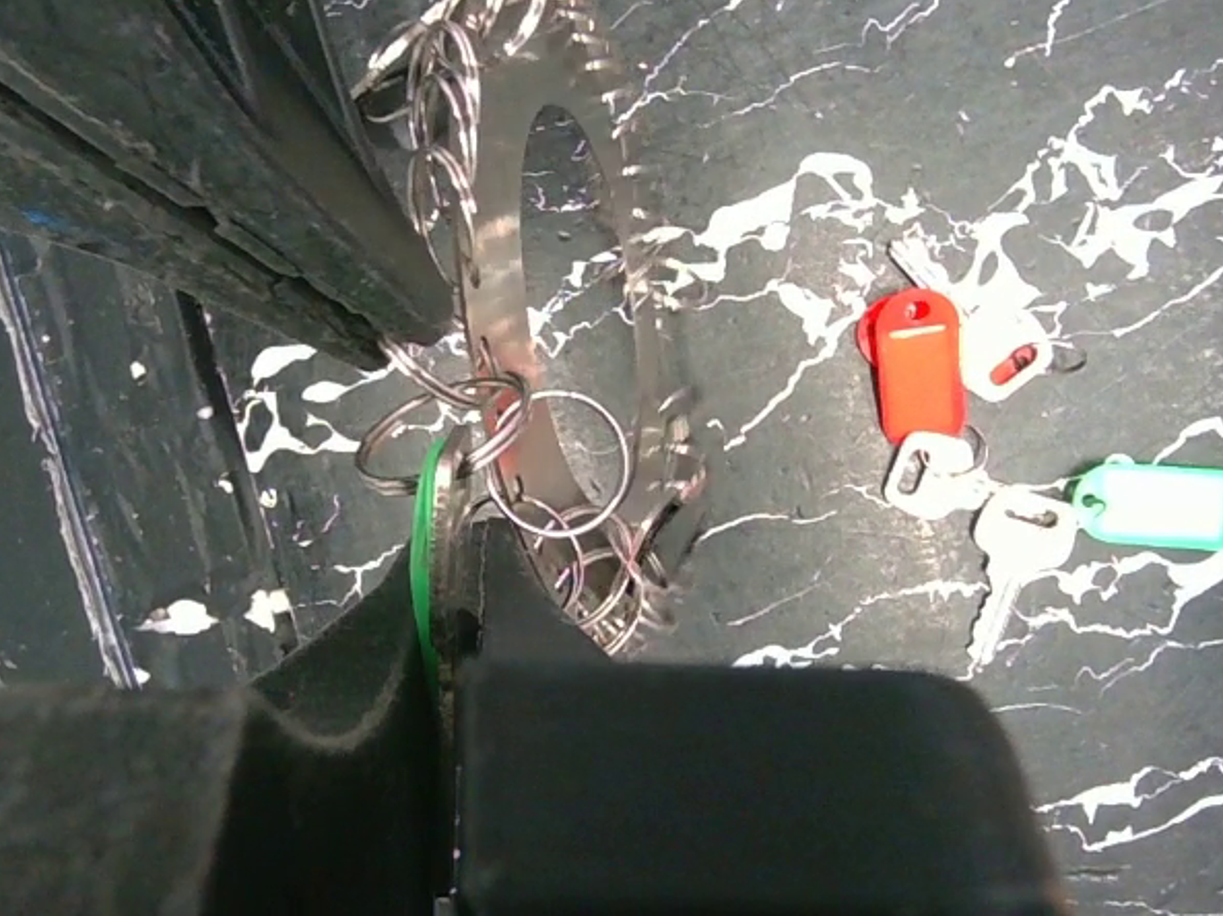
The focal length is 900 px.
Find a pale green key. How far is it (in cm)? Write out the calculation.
Position in the image: (1166, 504)
Opposite edges: (1162, 547), (1169, 465)
Apparent size = sqrt((1169 - 1162)^2 + (547 - 465)^2) = 82 px
True size ≈ 2.3 cm
Distance = focal length * true size / apparent size = 900 * 2.3 / 82 = 25.2 cm
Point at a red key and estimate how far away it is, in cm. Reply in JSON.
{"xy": [914, 364], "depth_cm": 24.9}
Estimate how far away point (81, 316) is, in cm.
31.7
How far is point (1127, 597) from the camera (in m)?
0.252
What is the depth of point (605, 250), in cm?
27.3
